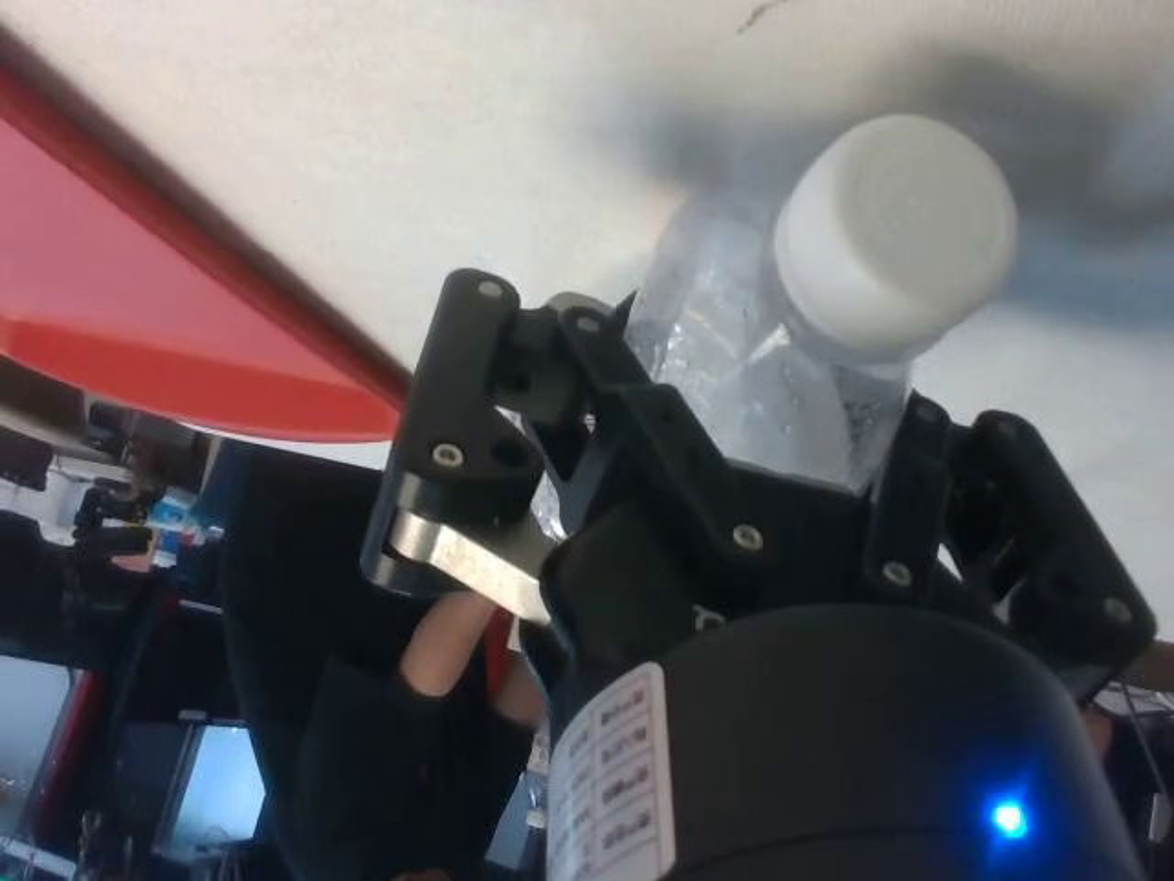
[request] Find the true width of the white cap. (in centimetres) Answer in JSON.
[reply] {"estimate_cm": 3.5}
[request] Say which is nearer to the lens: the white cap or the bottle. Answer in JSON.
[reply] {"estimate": "white cap"}
